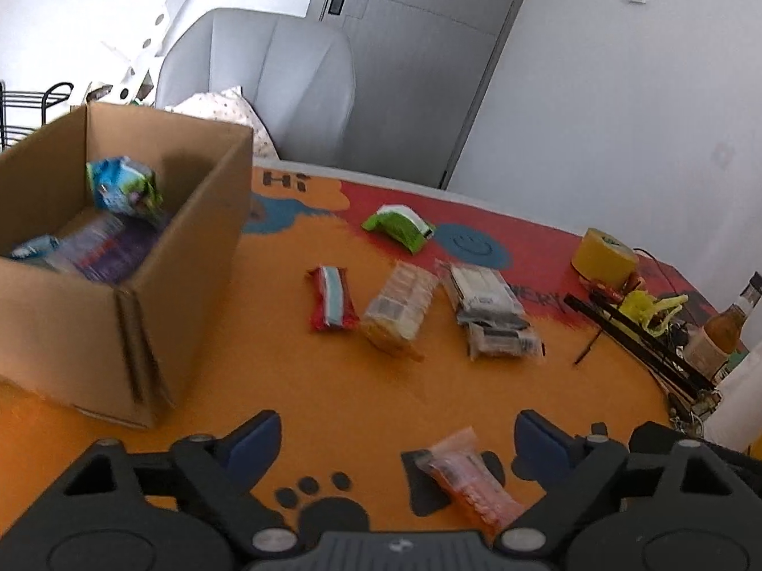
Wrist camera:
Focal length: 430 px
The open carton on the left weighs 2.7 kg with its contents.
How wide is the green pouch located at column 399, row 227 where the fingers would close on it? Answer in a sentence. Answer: From the image, the width of the green pouch located at column 399, row 227 is estimated at 3.7 centimeters.
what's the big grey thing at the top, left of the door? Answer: a chair backrest
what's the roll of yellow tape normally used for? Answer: sticking or sealing things
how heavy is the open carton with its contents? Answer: It weighs 2.7 kg with its contents.
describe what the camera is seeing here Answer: A gripper faces a painted orange and red table with several small wrapped packets on it, an open box on the left, and a clutter of tape, cables and a bottle on the right.
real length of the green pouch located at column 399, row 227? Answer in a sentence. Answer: Lengthwise, the green pouch located at column 399, row 227 comes in at around 6.1 centimeters.
